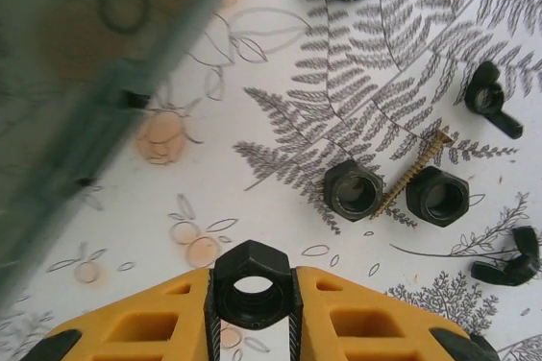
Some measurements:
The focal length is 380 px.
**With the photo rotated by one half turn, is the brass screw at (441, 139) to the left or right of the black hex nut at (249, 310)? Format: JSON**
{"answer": "left"}

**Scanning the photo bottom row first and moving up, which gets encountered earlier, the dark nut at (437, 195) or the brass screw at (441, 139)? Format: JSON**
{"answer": "the dark nut"}

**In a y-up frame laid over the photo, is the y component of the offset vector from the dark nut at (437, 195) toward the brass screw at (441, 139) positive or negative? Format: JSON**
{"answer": "positive"}

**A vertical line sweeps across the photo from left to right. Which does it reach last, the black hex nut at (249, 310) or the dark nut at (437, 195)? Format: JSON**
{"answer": "the dark nut"}

